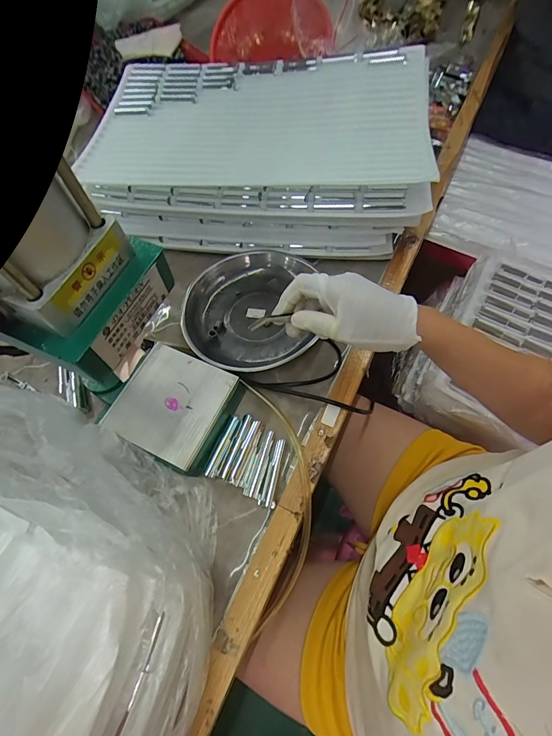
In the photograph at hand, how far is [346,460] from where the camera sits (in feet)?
1.877

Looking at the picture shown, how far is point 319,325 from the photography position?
34.9cm

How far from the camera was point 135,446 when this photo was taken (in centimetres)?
40.3

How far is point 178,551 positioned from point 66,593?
0.329 ft

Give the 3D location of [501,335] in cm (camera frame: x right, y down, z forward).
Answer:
(36.5, -5.2, 58.4)

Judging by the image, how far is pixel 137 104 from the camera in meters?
0.582

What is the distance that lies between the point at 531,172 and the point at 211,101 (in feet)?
2.265

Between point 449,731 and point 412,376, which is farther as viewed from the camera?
point 412,376

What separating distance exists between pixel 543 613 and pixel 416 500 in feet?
0.866

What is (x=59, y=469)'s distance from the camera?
327 mm

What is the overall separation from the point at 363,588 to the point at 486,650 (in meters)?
0.251

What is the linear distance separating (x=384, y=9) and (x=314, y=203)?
907 mm

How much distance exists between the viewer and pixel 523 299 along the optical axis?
614 mm

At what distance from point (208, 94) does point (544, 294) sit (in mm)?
666

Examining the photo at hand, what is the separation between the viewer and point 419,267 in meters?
0.868

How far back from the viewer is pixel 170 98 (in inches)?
23.12

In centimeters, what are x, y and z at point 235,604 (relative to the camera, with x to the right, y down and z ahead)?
(-3.9, 23.0, 35.0)

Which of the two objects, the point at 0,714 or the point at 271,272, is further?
the point at 271,272

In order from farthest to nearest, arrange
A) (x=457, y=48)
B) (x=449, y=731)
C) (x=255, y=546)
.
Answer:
(x=457, y=48)
(x=255, y=546)
(x=449, y=731)

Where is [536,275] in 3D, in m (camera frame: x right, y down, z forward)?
(0.463, -0.165, 0.641)

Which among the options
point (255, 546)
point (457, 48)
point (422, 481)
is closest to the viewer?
point (255, 546)

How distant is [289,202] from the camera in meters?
0.493

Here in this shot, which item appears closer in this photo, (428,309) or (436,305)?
(428,309)
